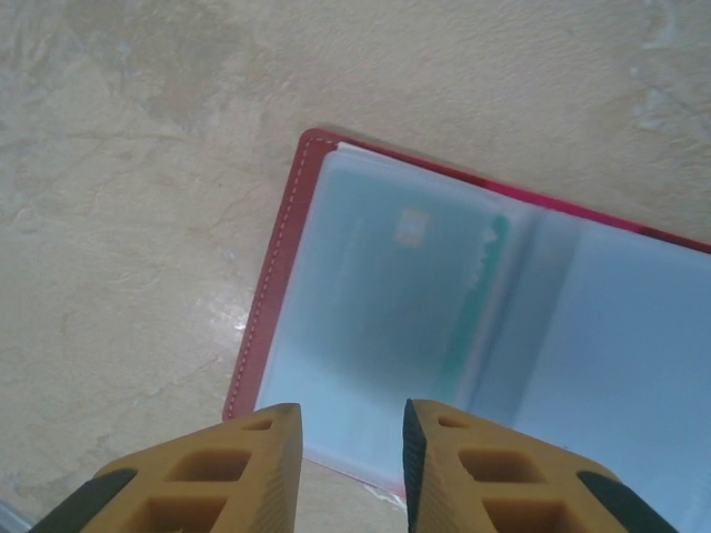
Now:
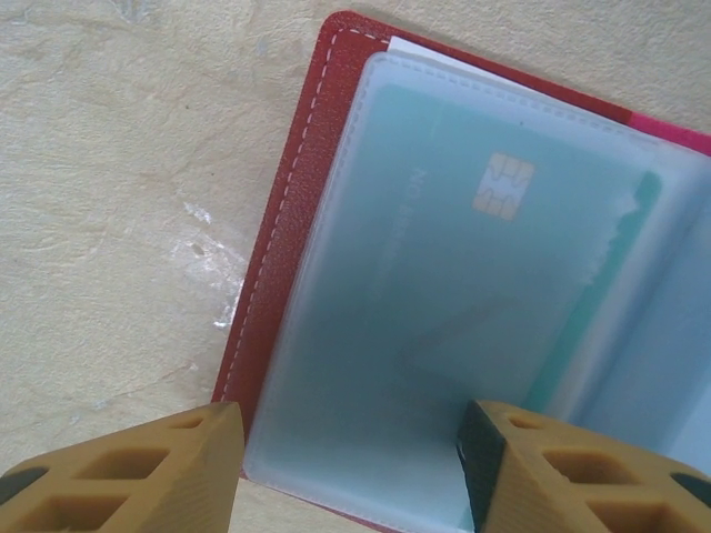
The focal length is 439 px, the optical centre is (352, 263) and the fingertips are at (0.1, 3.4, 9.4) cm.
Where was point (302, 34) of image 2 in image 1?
[290, 140]
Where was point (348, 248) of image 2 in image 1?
[317, 270]
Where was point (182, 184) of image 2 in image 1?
[216, 234]
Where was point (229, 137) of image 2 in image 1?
[246, 203]
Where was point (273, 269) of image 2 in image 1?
[272, 287]
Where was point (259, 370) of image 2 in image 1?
[263, 358]
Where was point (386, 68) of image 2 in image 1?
[337, 159]
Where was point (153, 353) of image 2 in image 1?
[193, 351]
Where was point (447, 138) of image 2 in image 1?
[375, 200]
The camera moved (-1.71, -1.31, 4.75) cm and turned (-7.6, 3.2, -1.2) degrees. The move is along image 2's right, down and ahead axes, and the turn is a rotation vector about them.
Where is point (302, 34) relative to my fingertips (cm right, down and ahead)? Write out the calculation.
Same point in image 1: (290, 140)
Lens distortion: small
Corrected for the turn = (290, 140) rotated by (7.6, -3.2, 1.2) degrees = (264, 71)
Parallax in x = 264 - 302 = -38 px
Pixels from centre = 264 - 352 = -88 px
Depth = (focal length · move right - pixels from centre · move ahead) / parallax = (439 · (-1.71) - (-88) · 4.75) / (-38) = (-750.69 - (-418)) / (-38) = -332.69 / (-38) = 8.8 cm
Right of the camera = (x - centre x) · depth / focal length = (302 - 352) · 8.8 / 439 = -1.0 cm
Down from the camera = (y - centre y) · depth / focal length = (34 - 263) · 8.8 / 439 = -4.6 cm
Offset = (right, down, depth) - fingertips = (-1.0, -4.6, 8.8) - (0.1, 3.4, 9.4) = (-1.1, -8.0, -0.6) cm
Would the fingertips close on that exact spot? no
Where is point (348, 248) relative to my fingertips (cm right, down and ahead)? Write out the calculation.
Same point in image 1: (317, 270)
Lens distortion: small
Corrected for the turn = (317, 270) rotated by (7.6, -3.2, 1.2) degrees = (292, 210)
Parallax in x = 292 - 348 = -56 px
Pixels from centre = 292 - 352 = -60 px
Depth = (focal length · move right - pixels from centre · move ahead) / parallax = (439 · (-1.71) - (-60) · 4.75) / (-56) = (-750.69 - (-285)) / (-56) = -465.69 / (-56) = 8.3 cm
Right of the camera = (x - centre x) · depth / focal length = (348 - 352) · 8.3 / 439 = -0.1 cm
Down from the camera = (y - centre y) · depth / focal length = (248 - 263) · 8.3 / 439 = -0.3 cm
Offset = (right, down, depth) - fingertips = (-0.1, -0.3, 8.3) - (0.1, 3.4, 9.4) = (-0.2, -3.7, -1.1) cm
Would the fingertips close on that exact spot? no
